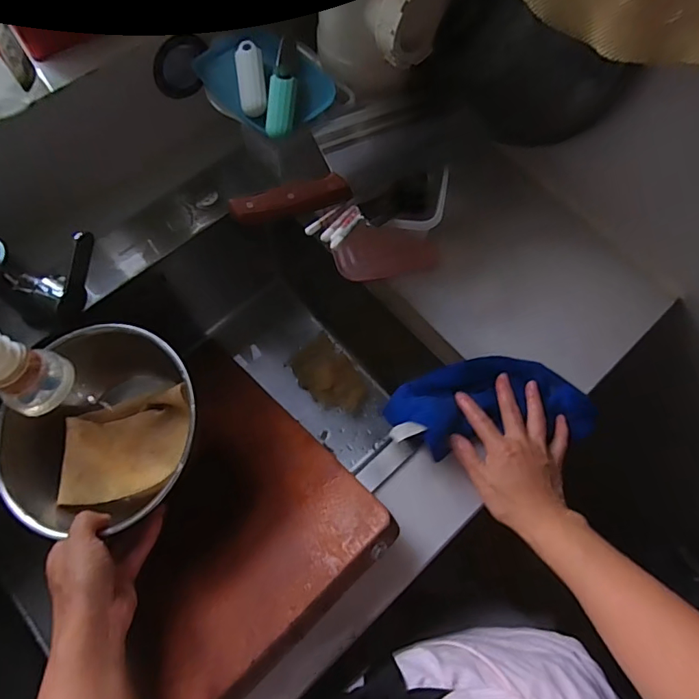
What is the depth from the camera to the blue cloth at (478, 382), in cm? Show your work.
Edges: (386, 421), (582, 391)
Actual span across the view: about 21.6 cm
Span in pixels = sqrt((582 - 386)^2 + (421 - 391)^2) = 198 px
Focal length: about 470 px
Distance from the camera = focal length * actual span / span in pixels = 470 * 21.6 / 198 = 51.3 cm
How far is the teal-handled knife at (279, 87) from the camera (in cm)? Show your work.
Edges: (287, 37), (278, 137)
Actual span across the view: about 11.1 cm
Span in pixels = sqrt((287 - 278)^2 + (137 - 37)^2) = 100 px
Distance from the camera = focal length * actual span / span in pixels = 470 * 11.1 / 100 = 52.2 cm
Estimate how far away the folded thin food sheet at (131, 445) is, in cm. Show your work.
Edges: (57, 505), (183, 384)
Actual span across the view: about 17.4 cm
Span in pixels = sqrt((183 - 57)^2 + (505 - 384)^2) = 175 px
Distance from the camera = focal length * actual span / span in pixels = 470 * 17.4 / 175 = 46.7 cm
